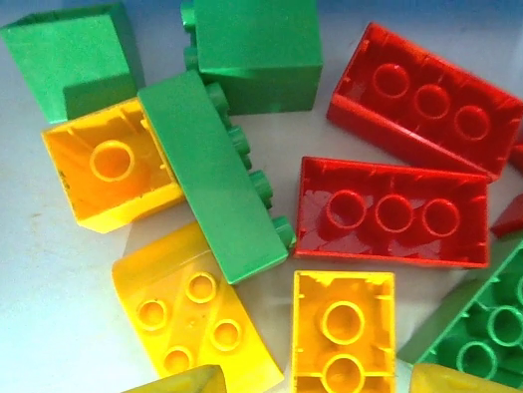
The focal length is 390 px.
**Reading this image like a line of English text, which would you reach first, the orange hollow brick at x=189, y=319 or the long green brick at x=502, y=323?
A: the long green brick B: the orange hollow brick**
B

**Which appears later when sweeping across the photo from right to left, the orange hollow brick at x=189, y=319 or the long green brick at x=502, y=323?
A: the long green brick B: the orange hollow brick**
B

